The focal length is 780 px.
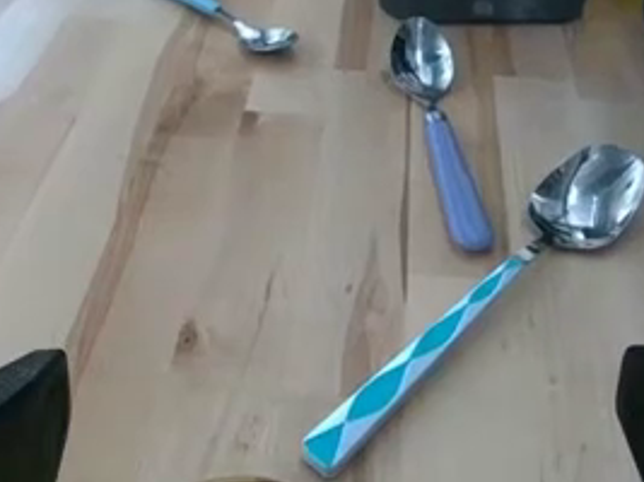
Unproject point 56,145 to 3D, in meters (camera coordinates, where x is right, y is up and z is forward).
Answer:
(-0.136, 0.049, 0.393)

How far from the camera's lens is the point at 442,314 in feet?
1.02

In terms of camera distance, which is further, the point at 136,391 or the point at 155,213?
the point at 155,213

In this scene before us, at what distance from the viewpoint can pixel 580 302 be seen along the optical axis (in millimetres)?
316

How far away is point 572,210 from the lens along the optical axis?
1.099ft

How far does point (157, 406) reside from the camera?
0.920 feet

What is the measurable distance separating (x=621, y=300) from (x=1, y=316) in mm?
250

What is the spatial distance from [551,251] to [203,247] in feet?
0.49

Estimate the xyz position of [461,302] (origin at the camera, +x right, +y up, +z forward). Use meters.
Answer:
(0.053, -0.023, 0.301)

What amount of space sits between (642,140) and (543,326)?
137mm

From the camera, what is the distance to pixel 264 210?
0.36 meters

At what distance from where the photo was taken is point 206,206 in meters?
0.36

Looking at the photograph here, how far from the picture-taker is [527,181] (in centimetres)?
36.9

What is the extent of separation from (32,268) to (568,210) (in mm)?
230

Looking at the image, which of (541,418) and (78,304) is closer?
(541,418)

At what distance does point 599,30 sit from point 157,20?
26.7cm

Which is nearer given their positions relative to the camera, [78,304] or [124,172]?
[78,304]

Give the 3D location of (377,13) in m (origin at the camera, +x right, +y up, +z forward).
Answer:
(0.034, 0.141, 0.488)

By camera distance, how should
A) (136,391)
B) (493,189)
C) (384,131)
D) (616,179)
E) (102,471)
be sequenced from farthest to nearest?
(384,131), (493,189), (616,179), (136,391), (102,471)

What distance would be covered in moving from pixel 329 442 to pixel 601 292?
13.4 cm

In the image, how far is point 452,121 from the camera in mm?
405

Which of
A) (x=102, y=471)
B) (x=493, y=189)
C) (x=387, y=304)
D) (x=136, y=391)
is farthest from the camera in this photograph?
(x=493, y=189)

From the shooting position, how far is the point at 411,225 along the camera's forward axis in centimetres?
34.9
